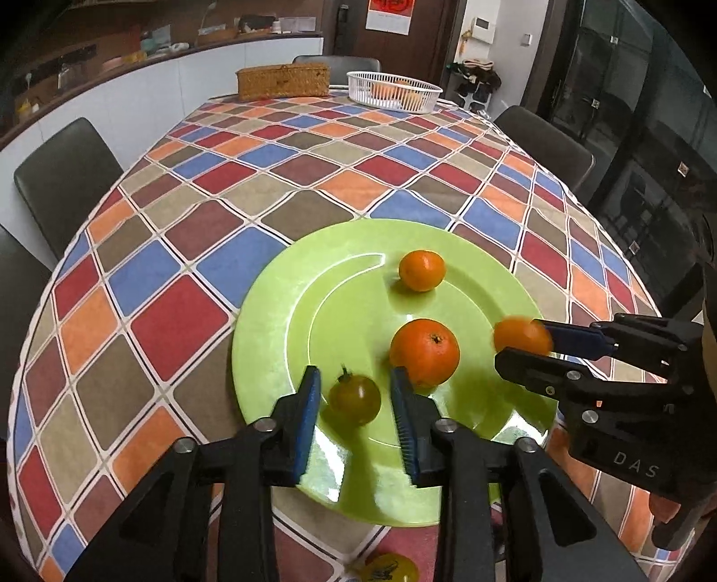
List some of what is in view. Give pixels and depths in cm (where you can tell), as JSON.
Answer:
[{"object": "yellow fruit", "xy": [390, 569]}, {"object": "white basket", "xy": [395, 90], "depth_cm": 50.6}, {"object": "larger orange", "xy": [425, 352], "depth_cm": 14.1}, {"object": "green plate", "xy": [278, 323], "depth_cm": 16.4}, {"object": "wicker box", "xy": [282, 81], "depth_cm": 53.4}, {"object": "small greenish tomato", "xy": [355, 400], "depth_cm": 12.5}]

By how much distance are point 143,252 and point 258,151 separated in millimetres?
227

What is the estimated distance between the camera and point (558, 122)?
1076mm

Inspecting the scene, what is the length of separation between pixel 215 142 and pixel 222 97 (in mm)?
511

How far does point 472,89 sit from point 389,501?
7.193ft

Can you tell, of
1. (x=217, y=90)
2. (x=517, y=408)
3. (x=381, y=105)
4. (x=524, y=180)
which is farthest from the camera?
(x=217, y=90)

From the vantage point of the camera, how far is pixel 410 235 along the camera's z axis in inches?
8.81

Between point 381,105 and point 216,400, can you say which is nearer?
point 216,400

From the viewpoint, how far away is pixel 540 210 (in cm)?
33.7

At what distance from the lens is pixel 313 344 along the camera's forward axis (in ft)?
0.553

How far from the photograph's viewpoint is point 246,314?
0.159 metres

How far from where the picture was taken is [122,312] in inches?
6.68

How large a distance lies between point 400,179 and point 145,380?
335mm

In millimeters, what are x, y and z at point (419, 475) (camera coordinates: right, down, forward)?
(17, 46, 63)

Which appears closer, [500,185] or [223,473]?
[223,473]

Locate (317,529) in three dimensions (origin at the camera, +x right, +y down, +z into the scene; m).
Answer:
(-0.021, 0.120, 0.109)

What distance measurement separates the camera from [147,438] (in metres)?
0.121

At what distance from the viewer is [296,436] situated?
0.078 m
